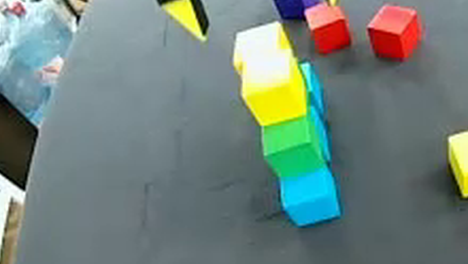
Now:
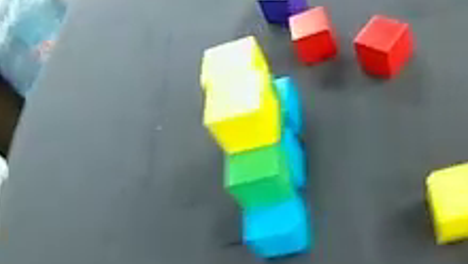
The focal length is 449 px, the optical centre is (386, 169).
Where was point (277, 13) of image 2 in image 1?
[292, 9]
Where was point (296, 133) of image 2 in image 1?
[320, 112]
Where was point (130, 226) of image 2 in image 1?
[161, 210]
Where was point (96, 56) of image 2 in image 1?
[114, 59]
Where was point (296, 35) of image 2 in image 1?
[313, 25]
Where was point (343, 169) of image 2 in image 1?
[366, 142]
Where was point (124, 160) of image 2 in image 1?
[150, 151]
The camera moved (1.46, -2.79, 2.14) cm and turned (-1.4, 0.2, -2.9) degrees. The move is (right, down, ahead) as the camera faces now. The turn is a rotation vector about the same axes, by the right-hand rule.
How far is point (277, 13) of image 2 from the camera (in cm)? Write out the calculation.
In image 1: (292, 9)
Lens distortion: too large to triangulate
Estimated depth: about 37.7 cm
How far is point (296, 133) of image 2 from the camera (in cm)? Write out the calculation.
In image 1: (320, 112)
Lens distortion: small
Without the rotation = (320, 112) rotated by (1.4, -0.2, 2.9) degrees = (321, 97)
Shift in y = 97 - 133 = -36 px
Pixels from centre = 97 - 169 = -72 px
Depth = (focal length * move down - pixels from centre * move ahead) / shift = (449 * (-2.79) - (-72) * 2.14) / (-36) = (-1252.71 - (-154.08)) / (-36) = -1098.63 / (-36) = 30.5 cm
